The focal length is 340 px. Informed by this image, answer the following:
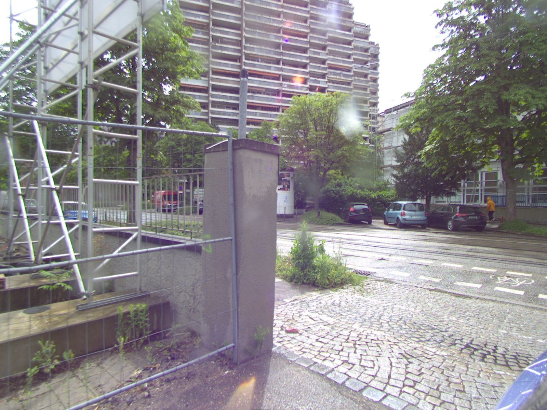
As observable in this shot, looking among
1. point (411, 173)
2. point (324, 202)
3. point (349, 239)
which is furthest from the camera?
point (324, 202)

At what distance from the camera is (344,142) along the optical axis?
2610cm

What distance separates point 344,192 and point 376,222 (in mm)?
7528

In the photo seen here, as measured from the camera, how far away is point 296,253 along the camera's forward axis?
681 cm

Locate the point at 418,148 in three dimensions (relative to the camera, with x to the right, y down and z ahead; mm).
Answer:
(10451, -3909, 24737)

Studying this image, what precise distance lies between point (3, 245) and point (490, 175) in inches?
1478

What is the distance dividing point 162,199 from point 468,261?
8.21 metres

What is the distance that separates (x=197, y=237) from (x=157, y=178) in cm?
145

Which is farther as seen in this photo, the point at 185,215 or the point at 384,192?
the point at 384,192

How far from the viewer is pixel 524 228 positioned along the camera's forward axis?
1833cm

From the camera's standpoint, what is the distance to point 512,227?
18.5 m

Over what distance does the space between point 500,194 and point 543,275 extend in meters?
23.4

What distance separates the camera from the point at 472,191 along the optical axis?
3058 cm

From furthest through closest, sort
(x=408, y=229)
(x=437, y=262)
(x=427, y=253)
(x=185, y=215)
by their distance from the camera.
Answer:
(x=408, y=229), (x=427, y=253), (x=437, y=262), (x=185, y=215)

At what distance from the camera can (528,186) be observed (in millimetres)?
27214

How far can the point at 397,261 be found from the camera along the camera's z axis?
30.4 feet

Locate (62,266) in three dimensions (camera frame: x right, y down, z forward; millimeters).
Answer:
(-4143, 1165, 6560)

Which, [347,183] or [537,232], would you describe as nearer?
[537,232]

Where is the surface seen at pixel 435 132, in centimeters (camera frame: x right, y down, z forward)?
(1060, -458, 2255)

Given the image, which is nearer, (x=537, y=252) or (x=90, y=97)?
(x=90, y=97)

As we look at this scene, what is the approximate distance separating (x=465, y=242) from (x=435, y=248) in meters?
2.45

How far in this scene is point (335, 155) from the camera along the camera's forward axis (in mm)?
25791

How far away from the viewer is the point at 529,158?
18.5m
